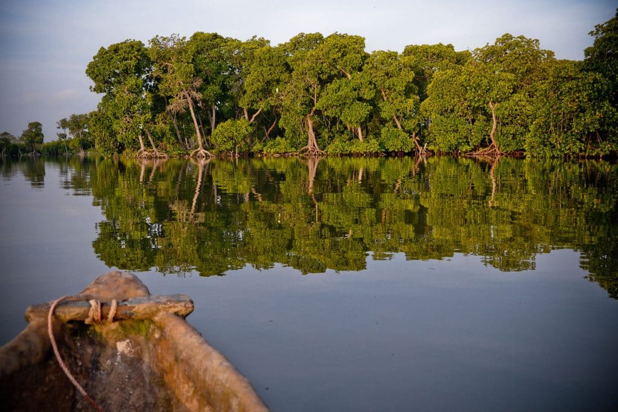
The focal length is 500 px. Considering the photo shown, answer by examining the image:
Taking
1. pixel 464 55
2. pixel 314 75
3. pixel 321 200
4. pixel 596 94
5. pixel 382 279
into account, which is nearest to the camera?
pixel 382 279

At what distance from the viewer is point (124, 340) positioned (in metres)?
3.74

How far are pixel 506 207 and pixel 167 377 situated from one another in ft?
35.1

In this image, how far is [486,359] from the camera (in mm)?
4367

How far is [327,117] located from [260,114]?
6.82 metres

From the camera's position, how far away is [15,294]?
20.2 ft

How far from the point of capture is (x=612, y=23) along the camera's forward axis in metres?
28.5

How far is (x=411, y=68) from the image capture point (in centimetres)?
4881

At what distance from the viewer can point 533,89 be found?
38.9 meters

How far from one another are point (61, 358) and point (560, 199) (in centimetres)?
1339

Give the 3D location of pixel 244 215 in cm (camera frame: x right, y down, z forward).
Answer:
(-150, 21, 1158)

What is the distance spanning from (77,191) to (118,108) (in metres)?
28.4

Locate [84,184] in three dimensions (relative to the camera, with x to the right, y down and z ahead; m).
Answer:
(-9.53, -0.92, 21.05)

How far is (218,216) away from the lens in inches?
452

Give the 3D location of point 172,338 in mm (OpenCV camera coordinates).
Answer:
(-954, 922, 3465)

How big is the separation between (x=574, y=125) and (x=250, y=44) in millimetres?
27935

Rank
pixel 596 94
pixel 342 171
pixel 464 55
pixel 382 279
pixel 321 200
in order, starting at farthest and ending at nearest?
1. pixel 464 55
2. pixel 596 94
3. pixel 342 171
4. pixel 321 200
5. pixel 382 279

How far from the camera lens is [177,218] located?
1120 centimetres

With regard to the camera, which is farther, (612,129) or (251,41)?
(251,41)

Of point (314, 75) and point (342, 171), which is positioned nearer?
point (342, 171)

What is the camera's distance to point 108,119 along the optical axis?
4500cm

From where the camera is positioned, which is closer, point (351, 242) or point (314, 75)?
point (351, 242)

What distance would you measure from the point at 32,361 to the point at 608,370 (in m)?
4.39
